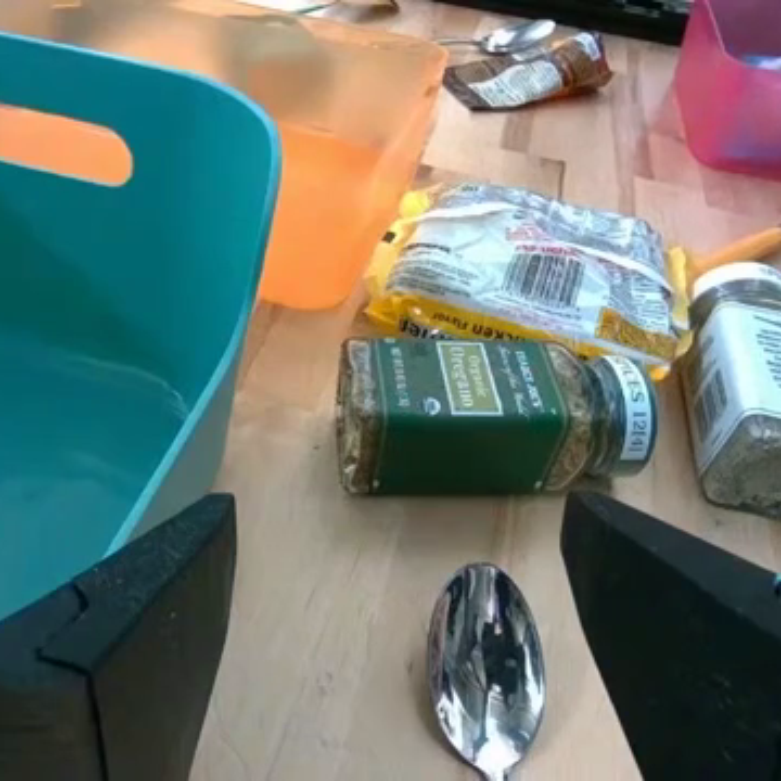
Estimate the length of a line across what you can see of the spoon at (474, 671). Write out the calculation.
Actual size ≈ 3.4 cm
Edge pixels: (426, 671), (543, 671)
Size in the image = 543 - 426 = 117 px
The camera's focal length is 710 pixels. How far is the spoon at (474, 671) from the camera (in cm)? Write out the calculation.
Depth = focal length × actual size / size in the image = 710 × 3.4 / 117 = 20.6 cm
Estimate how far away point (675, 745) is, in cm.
7.8
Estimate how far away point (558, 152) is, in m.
0.46
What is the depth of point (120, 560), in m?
0.08
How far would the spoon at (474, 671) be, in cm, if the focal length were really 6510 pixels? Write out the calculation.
Depth = focal length × actual size / size in the image = 6510 × 3.4 / 117 = 189.2 cm
